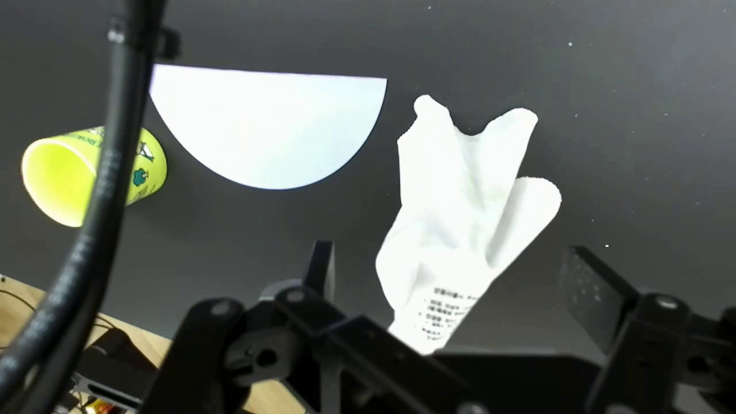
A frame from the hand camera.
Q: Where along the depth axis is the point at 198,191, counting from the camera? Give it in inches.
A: 19.1
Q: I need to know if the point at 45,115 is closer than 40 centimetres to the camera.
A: nope
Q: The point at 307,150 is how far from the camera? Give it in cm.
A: 43.7
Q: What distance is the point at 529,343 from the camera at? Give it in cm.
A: 47.0
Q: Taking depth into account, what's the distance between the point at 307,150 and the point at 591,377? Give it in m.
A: 0.378
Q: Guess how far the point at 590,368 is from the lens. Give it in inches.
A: 3.6
